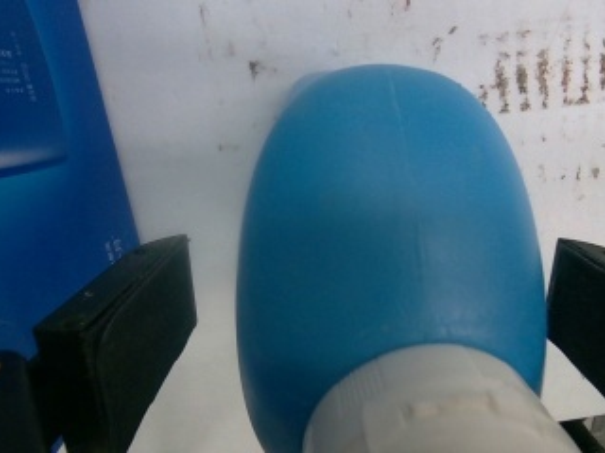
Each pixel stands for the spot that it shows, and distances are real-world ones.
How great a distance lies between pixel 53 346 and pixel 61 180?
0.116m

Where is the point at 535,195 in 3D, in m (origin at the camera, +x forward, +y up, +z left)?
(0.226, 0.018, -0.133)

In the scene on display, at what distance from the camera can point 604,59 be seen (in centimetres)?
20.2

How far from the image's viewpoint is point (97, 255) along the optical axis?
0.591 ft

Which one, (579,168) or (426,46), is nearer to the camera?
(426,46)

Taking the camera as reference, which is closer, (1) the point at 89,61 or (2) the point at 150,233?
(1) the point at 89,61

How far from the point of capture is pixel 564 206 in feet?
0.749

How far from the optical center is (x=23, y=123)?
0.462 ft

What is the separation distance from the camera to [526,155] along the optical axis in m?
0.218

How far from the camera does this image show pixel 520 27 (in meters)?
0.196

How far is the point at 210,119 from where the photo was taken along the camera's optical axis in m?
0.209

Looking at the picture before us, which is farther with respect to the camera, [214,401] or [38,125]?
[214,401]

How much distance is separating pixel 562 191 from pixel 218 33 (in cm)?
20.4

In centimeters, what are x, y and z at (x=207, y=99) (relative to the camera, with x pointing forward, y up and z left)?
(20.5, 6.3, 4.7)

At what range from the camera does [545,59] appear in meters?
0.202

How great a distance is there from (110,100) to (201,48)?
0.168 ft
